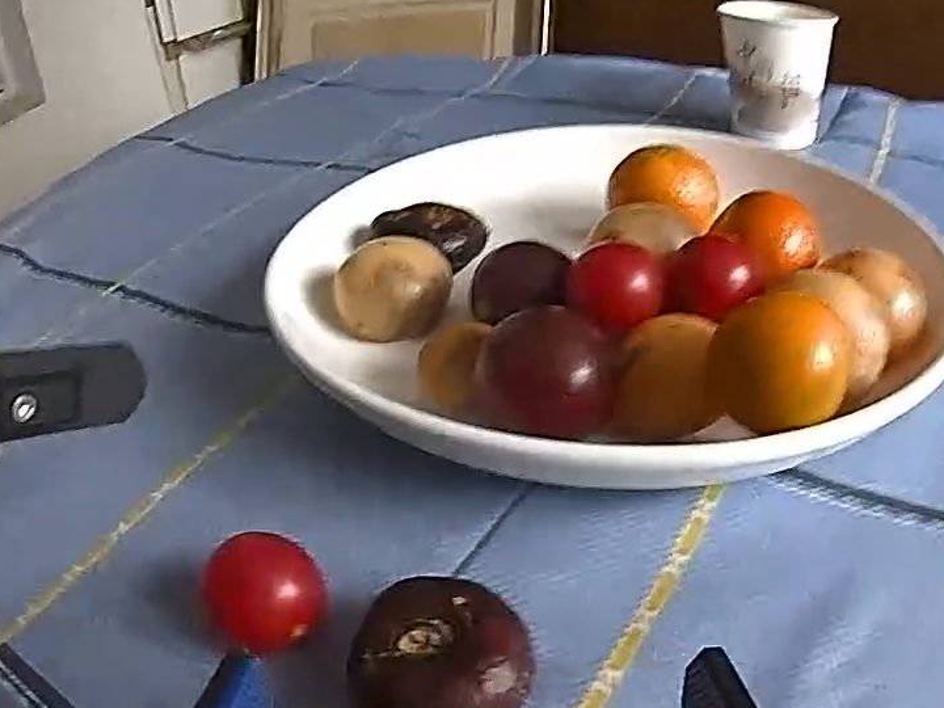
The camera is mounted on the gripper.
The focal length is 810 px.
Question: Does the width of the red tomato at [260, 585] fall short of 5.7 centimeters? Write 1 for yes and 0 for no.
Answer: 1

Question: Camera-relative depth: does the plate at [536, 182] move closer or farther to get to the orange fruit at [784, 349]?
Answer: Closer

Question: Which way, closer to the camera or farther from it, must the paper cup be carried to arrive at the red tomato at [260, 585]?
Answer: Closer

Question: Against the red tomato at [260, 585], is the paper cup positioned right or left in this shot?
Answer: Right

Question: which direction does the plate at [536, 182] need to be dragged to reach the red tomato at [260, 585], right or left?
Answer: Left

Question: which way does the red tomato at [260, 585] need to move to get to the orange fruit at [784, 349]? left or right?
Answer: Right

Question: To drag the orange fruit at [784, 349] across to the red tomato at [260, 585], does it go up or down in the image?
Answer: Down

